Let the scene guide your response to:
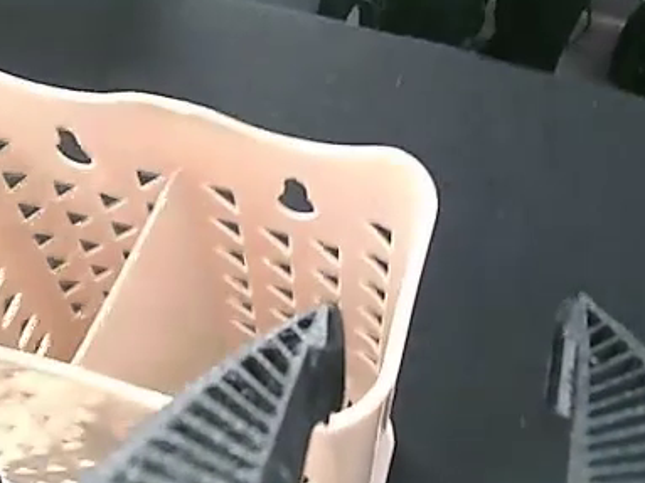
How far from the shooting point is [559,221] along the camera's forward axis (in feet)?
1.132

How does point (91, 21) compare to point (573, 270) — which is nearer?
point (573, 270)

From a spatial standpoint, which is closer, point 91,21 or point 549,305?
point 549,305

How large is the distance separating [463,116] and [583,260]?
9.5 cm

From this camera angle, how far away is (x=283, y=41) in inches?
16.25

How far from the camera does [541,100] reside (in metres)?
0.381

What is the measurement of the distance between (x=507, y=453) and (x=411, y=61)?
0.678ft

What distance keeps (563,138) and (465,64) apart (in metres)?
0.068

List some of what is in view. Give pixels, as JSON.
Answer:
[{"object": "basket", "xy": [120, 251]}]

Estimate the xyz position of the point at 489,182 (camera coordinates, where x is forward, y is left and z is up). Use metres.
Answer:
(0.358, -0.079, 0.028)

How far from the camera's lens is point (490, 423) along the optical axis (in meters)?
0.304

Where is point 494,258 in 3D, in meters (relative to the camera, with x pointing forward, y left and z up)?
(0.339, -0.077, -0.008)

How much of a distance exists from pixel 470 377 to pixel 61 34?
0.288 meters

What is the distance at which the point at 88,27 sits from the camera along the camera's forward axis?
42.8 cm

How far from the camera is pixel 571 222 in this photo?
1.131 ft

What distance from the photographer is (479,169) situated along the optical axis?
363mm

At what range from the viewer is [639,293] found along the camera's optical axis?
1.071 ft
